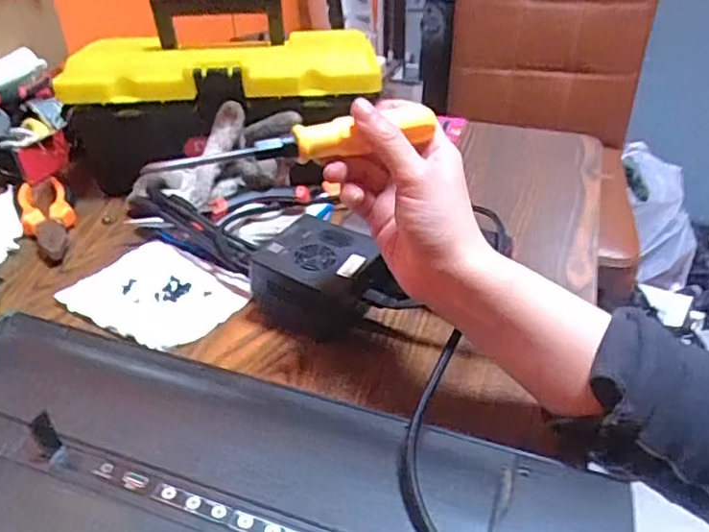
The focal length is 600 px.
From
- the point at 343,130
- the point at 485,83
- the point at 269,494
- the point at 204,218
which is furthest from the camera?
the point at 485,83

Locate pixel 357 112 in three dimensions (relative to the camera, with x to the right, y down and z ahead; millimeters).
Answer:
(1, -81, 320)

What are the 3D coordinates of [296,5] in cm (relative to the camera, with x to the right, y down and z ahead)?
(-15.2, -68.6, 159.3)

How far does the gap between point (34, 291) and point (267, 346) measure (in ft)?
0.662

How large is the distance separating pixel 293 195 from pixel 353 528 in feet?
1.077

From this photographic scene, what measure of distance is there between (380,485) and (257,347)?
0.172 metres

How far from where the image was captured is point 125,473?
0.299 meters

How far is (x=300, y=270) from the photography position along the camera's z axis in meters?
0.424

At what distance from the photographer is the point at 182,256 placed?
1.708 ft

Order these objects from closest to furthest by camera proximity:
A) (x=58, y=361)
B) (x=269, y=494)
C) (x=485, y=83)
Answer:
(x=269, y=494) → (x=58, y=361) → (x=485, y=83)

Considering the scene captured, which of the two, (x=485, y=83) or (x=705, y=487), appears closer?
(x=705, y=487)

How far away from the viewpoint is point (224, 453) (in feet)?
1.021

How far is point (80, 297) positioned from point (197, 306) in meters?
0.091

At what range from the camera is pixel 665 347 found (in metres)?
0.325

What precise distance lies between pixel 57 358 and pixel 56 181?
287mm

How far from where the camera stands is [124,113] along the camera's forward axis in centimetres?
55.3

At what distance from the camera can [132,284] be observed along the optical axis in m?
0.489

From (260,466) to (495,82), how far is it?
3.419 ft

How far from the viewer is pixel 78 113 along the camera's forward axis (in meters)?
0.549

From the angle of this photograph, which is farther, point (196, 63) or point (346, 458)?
point (196, 63)

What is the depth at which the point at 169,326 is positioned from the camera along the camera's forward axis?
1.466 feet

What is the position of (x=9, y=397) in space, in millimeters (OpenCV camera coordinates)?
(-194, 74, 341)

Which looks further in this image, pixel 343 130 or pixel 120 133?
pixel 120 133
